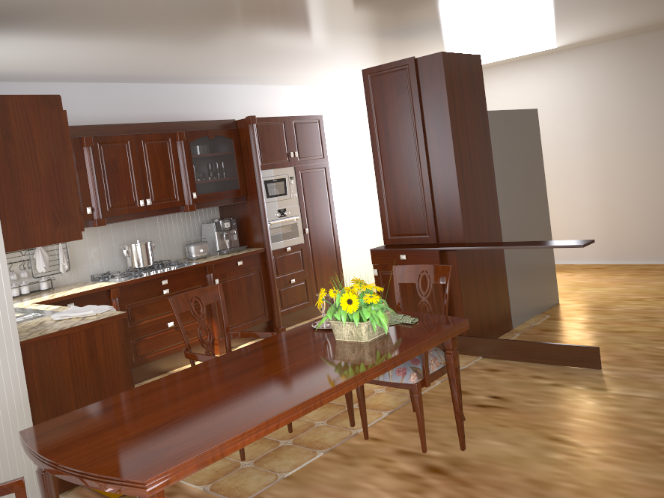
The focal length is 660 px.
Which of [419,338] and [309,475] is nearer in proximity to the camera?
[419,338]

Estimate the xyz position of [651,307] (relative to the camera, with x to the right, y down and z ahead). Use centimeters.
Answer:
(262, 48, 545)

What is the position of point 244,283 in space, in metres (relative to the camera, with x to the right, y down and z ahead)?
(-0.79, 0.31, 6.01)

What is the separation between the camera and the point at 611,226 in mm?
7395

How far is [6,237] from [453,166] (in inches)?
116

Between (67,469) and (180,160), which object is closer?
(67,469)

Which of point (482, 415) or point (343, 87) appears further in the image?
point (343, 87)

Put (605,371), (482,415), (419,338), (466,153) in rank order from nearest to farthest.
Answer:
(419,338)
(482,415)
(605,371)
(466,153)

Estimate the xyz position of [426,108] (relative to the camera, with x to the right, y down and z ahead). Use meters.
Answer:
(0.70, -1.04, 4.82)

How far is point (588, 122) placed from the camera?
735 centimetres

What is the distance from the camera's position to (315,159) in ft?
22.0

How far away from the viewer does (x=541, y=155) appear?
5821 millimetres

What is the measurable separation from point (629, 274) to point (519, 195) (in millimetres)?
2101

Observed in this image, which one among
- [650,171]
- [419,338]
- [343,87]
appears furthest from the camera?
[343,87]

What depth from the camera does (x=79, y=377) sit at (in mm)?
3552

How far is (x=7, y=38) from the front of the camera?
3.76 meters

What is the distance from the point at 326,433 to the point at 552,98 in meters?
5.37

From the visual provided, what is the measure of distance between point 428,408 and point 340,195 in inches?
167

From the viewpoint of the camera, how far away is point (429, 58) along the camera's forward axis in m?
4.73

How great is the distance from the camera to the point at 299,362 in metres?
2.51

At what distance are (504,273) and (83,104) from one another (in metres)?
3.73

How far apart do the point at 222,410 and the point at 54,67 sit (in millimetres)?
3611

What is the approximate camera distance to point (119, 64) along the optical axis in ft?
16.2
